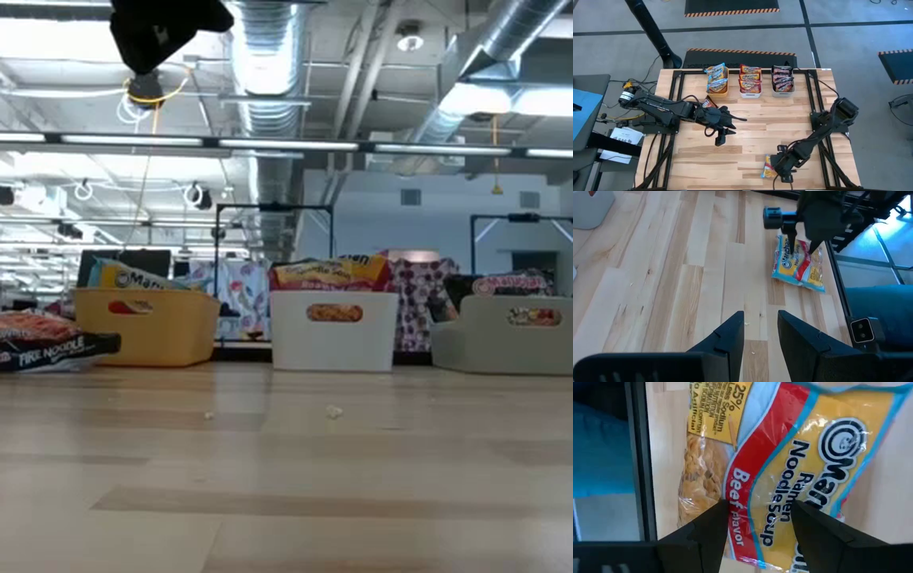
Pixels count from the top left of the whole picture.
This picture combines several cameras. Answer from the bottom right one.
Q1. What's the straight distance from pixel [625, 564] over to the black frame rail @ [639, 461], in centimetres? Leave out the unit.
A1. 15.5

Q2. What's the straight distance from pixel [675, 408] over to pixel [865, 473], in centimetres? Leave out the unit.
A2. 16.0

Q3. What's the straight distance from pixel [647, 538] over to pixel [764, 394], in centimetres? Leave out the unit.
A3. 17.8

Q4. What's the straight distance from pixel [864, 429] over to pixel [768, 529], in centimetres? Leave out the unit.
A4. 7.3

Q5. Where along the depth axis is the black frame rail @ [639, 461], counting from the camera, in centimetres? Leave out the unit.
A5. 16.7

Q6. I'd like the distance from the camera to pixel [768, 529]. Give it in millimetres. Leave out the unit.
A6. 102

